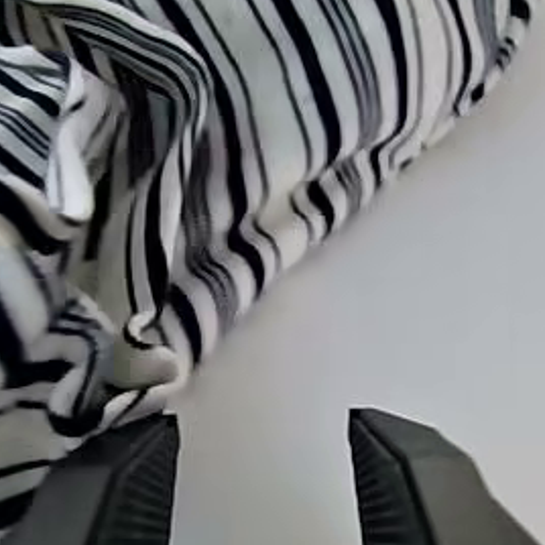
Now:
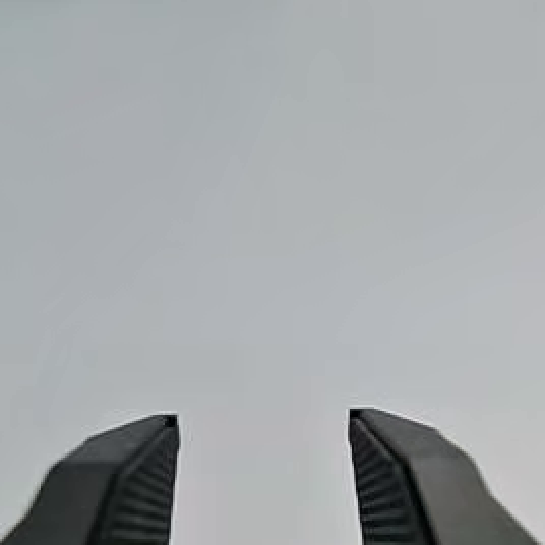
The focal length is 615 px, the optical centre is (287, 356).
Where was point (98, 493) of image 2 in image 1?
on the gripper
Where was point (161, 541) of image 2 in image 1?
on the gripper
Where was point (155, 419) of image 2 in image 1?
on the gripper
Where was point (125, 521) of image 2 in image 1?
on the gripper
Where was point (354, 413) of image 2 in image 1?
on the gripper
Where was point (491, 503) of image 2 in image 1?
on the gripper
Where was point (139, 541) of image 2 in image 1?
on the gripper
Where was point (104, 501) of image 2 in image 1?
on the gripper
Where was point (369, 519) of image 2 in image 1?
on the gripper
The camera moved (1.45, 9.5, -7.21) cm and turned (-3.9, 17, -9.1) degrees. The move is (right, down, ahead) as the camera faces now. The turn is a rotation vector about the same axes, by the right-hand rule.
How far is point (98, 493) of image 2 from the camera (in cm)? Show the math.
Same point in image 1: it moves with the camera, so can't triangulate
Estimated depth ≈ 7.3 cm
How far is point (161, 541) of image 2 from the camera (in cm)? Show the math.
Same point in image 1: it moves with the camera, so can't triangulate
Estimated depth ≈ 8.6 cm
